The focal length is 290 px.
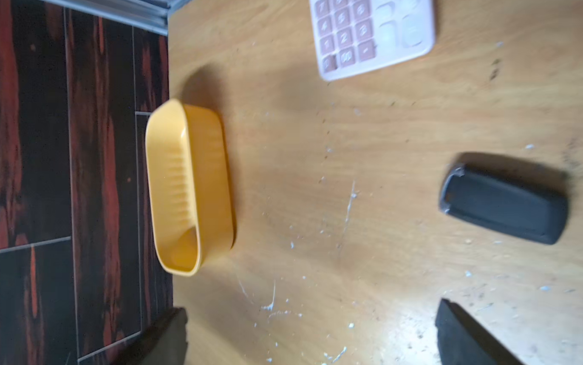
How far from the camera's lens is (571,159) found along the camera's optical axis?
6.84 inches

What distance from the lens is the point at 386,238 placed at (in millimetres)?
274

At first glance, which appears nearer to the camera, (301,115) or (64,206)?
(301,115)

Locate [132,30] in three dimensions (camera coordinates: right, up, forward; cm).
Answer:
(-33.7, 30.3, 60.1)

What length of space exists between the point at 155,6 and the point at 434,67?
1.973 ft

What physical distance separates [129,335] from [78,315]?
0.391 feet

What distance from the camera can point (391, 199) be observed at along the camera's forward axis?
265 millimetres

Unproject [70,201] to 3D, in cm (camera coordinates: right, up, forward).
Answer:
(-41.6, -3.1, 56.3)

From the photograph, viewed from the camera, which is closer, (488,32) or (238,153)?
(488,32)

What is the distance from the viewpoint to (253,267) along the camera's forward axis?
430mm

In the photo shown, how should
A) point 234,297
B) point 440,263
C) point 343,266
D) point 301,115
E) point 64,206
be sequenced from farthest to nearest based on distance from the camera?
point 64,206 → point 234,297 → point 301,115 → point 343,266 → point 440,263

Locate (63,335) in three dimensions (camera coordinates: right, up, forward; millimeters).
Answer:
(-428, -264, 583)

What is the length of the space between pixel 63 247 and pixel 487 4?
2.353 ft

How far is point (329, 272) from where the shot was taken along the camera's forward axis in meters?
0.33

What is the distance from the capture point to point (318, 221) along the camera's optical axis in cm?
33.2

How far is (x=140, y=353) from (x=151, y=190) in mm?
471

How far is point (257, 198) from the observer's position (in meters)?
0.41

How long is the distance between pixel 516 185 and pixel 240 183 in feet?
1.11

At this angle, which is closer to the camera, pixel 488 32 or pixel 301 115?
pixel 488 32

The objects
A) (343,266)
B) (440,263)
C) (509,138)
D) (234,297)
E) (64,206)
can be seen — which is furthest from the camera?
(64,206)

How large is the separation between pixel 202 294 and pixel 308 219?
12.27 inches

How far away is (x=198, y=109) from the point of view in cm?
44.1

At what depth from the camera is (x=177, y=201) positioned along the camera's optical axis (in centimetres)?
52.6
